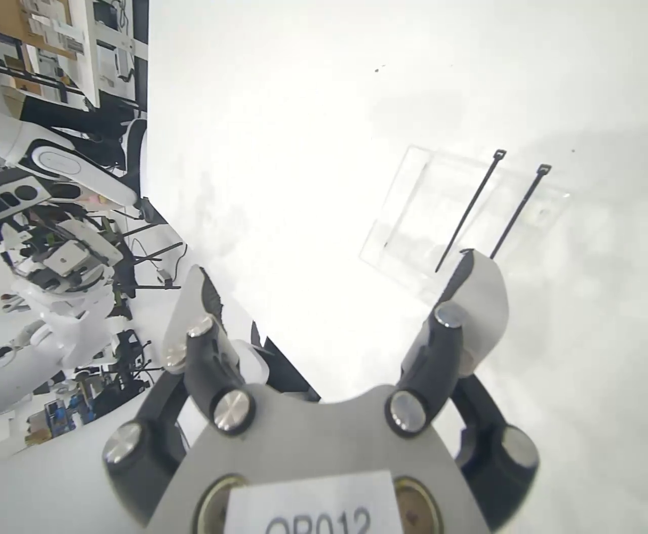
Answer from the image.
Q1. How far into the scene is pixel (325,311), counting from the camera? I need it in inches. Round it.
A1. Approximately 11 in.

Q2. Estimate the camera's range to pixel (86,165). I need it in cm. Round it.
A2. Approximately 136 cm.

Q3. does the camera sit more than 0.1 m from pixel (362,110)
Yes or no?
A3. Yes.

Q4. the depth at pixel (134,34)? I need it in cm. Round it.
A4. Approximately 182 cm.

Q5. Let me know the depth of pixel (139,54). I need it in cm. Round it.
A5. Approximately 112 cm.

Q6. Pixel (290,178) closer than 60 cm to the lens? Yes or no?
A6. Yes.

